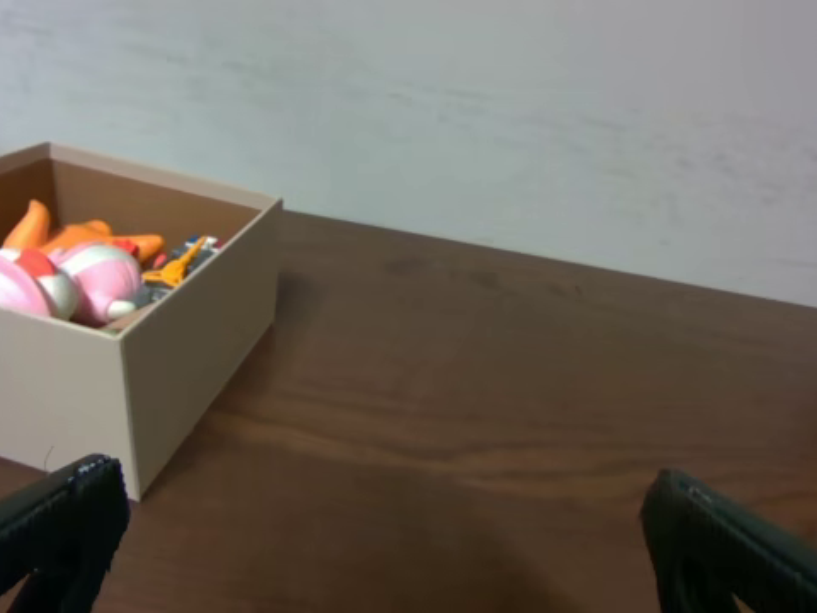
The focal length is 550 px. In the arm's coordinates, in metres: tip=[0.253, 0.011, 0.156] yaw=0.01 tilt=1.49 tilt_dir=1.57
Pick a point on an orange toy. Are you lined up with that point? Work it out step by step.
Orange toy: pixel (34, 222)
Spot straight below the gripper: below the image
Error right in the image ≈ -0.211 m
Error up in the image ≈ 0.255 m
Image right, in the arm's axes = (cos(yaw), sin(yaw)) = (cos(0.01), sin(0.01)) = (1.000, 0.010)
Image up, in the arm's axes = (-sin(yaw), cos(yaw)) = (-0.010, 1.000)
Move = error right × image right + error up × image up = -0.211 × (1.000, 0.010) + 0.255 × (-0.010, 1.000) = (-0.214, 0.253) m
Goal = tip + move = (0.253, 0.011) + (-0.214, 0.253) = (0.039, 0.264) m
Length of the move = √((-0.214)² + 0.253²) = 0.331 m
Lined up (within 0.02 m)? 0.331 ≥ 0.02, so no
